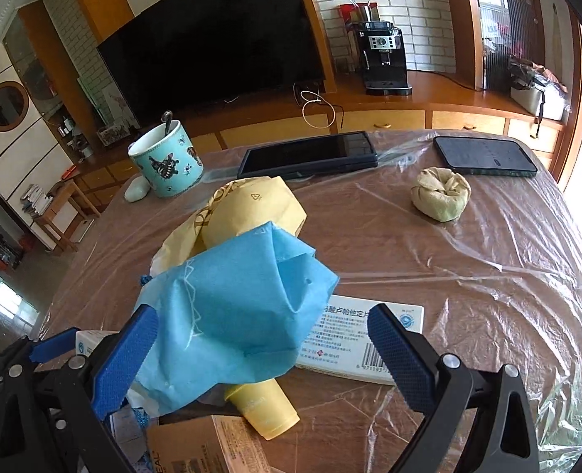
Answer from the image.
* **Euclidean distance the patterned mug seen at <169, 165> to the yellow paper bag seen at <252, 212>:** 19.8 centimeters
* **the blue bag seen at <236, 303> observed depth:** 10.3 centimeters
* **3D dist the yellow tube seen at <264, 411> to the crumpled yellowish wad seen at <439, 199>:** 19.9 centimeters
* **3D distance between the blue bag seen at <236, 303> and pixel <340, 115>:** 113.7 centimeters
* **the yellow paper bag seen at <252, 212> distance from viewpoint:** 15.7 centimeters
